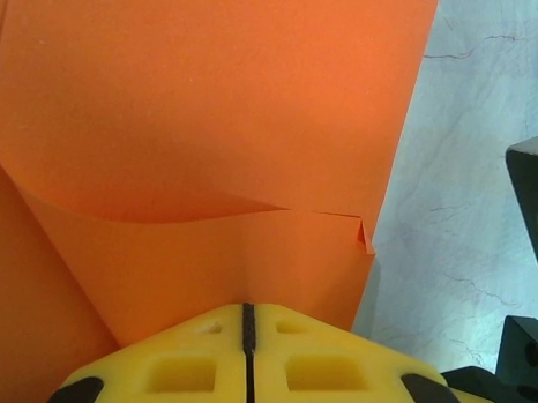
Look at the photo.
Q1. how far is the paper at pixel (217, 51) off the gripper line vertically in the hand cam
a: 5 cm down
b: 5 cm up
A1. b

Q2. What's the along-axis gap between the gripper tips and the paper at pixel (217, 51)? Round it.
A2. 1 cm

